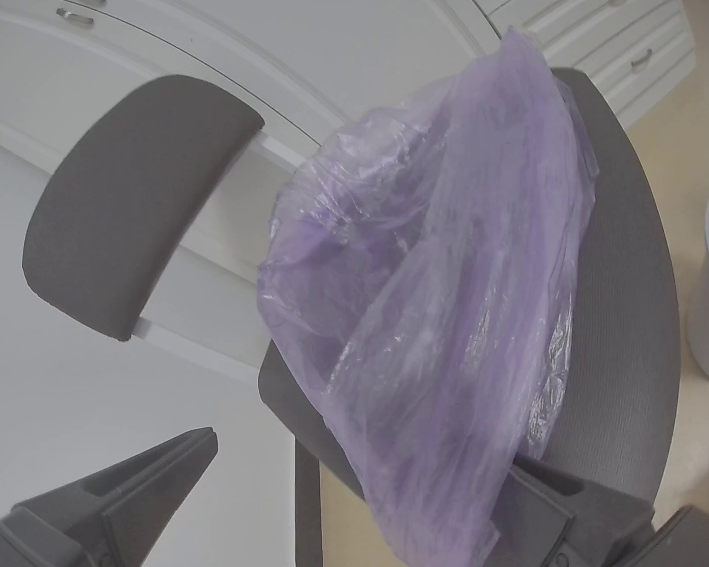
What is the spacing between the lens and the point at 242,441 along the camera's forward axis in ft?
1.951

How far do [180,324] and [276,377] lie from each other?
58.0 centimetres

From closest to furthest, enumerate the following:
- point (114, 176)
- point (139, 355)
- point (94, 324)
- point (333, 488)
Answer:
1. point (94, 324)
2. point (114, 176)
3. point (139, 355)
4. point (333, 488)

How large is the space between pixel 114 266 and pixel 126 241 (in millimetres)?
32

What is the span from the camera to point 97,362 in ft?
1.413

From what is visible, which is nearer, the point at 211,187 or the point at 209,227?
the point at 211,187

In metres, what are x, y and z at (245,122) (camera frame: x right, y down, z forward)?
(-0.157, -0.245, 0.337)

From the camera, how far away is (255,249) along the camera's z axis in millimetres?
614

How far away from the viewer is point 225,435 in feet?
1.881

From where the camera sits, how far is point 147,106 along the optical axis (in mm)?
257

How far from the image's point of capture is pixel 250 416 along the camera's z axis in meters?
0.660

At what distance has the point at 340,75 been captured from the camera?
1.265 ft

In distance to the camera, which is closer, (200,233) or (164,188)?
(164,188)

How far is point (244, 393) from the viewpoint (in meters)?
0.690

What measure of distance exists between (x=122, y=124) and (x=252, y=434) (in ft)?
2.497

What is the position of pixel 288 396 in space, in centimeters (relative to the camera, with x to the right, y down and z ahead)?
(-6.4, 11.1, 23.7)

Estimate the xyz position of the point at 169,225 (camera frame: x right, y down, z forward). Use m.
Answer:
(-0.224, -0.076, 0.270)

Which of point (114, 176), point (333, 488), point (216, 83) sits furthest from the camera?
point (333, 488)

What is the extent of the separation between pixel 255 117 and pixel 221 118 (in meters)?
0.056

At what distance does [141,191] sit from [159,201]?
28mm

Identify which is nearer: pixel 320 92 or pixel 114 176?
pixel 114 176

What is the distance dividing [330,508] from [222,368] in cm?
61.0

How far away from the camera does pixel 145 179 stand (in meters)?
0.252
